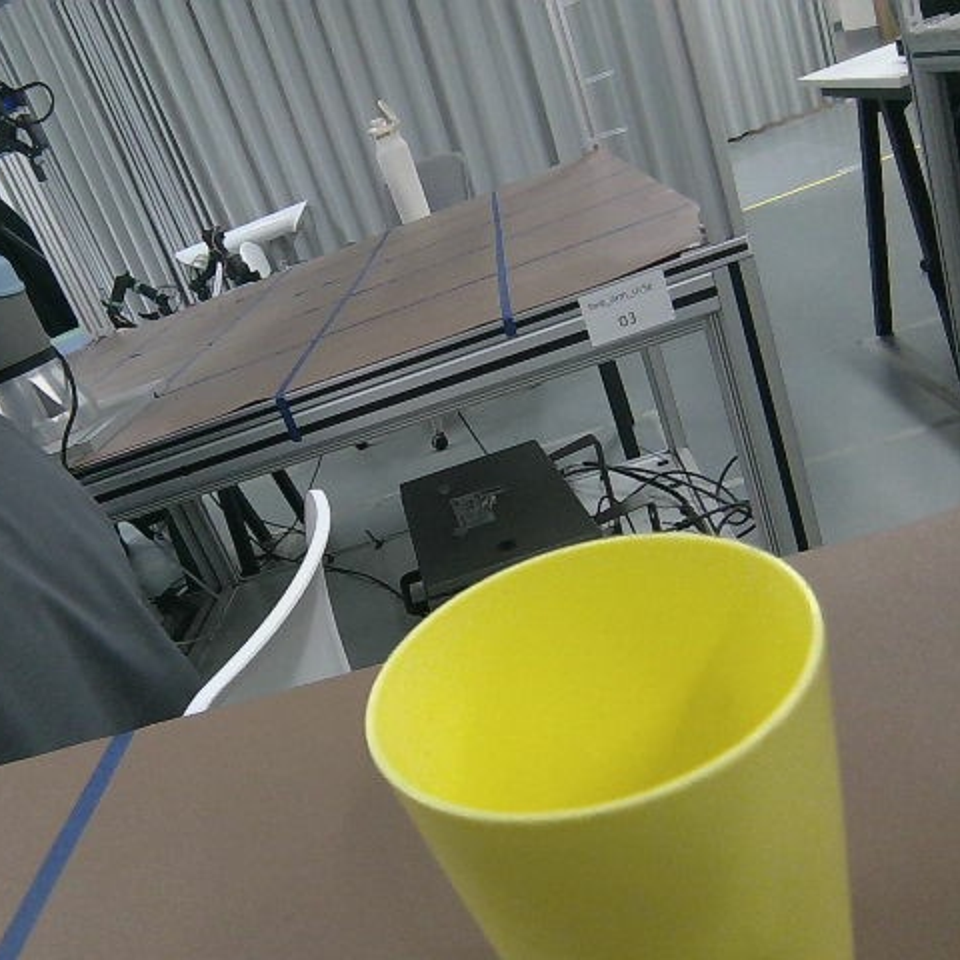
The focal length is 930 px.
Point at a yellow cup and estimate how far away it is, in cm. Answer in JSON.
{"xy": [627, 741], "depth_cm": 19.6}
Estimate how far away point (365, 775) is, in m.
0.298
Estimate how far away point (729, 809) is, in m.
0.133
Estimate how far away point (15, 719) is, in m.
0.641
